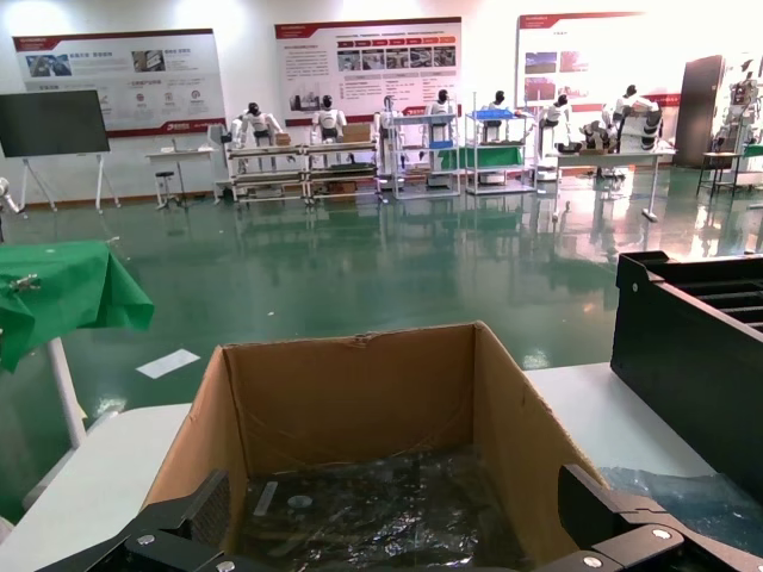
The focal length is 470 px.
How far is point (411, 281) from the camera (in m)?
3.450
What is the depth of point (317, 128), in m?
6.764
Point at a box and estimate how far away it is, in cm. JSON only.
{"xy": [287, 405], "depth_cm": 43.7}
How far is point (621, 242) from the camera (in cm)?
410.6
